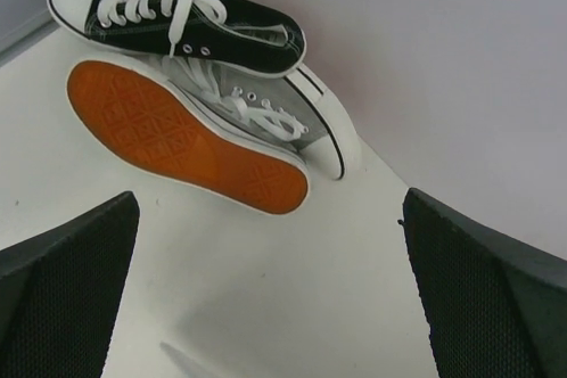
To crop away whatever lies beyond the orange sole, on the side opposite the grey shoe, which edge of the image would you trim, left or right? left
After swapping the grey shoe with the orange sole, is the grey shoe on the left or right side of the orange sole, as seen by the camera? left
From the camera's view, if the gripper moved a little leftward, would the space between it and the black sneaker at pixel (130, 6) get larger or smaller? smaller
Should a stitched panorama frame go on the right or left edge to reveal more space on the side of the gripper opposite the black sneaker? right
